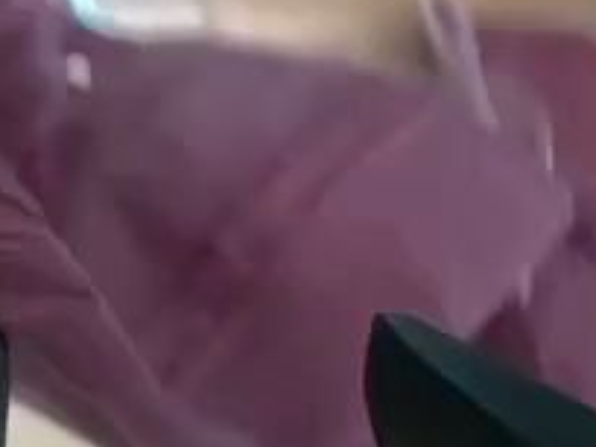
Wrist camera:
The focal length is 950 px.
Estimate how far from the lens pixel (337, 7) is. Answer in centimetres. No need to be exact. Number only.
40
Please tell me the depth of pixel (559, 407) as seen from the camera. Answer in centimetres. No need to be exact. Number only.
9
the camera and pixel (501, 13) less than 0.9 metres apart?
Yes
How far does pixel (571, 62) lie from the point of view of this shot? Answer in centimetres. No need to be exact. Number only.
43
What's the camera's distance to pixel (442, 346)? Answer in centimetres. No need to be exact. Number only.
10
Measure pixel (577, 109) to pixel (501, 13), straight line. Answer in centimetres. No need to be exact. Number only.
7
